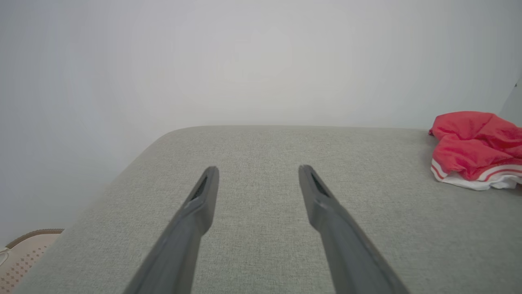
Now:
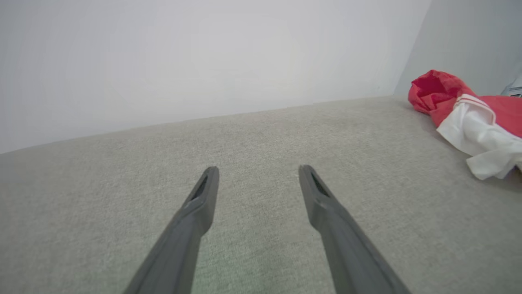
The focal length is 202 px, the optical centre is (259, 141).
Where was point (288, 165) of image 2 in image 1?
[362, 154]
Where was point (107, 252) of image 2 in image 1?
[271, 167]
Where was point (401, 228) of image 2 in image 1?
[426, 192]
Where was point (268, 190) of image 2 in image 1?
[348, 162]
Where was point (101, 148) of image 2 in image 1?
[255, 131]
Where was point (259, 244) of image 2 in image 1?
[341, 179]
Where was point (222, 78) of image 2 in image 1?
[322, 102]
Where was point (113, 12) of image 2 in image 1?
[268, 59]
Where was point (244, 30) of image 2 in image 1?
[345, 71]
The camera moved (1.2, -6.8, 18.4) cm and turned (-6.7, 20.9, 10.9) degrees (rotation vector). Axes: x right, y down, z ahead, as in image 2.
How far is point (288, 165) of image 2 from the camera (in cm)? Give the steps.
Same point in image 1: (362, 154)
Lens distortion: small
With the camera's turn undone = (362, 154) rotated by (6.7, -20.9, -10.9) degrees = (280, 119)
Shift in y = 119 - 165 = -46 px
Pixels from centre = 119 - 141 = -22 px
Depth = (focal length × move down - pixels from centre × move ahead) / shift = (202 × (-6.8) - (-22) × 18.4) / (-46) = (-1373.6 - (-404.8)) / (-46) = -968.8 / (-46) = 21.1 cm
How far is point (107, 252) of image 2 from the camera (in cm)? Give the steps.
Same point in image 1: (271, 167)
Lens distortion: small
With the camera's turn undone = (271, 167) rotated by (6.7, -20.9, -10.9) degrees = (199, 148)
Shift in y = 148 - 252 = -104 px
Pixels from centre = 148 - 141 = 7 px
Depth = (focal length × move down - pixels from centre × move ahead) / shift = (202 × (-6.8) - 7 × 18.4) / (-104) = (-1373.6 - 128.8) / (-104) = -1502.4 / (-104) = 14.4 cm
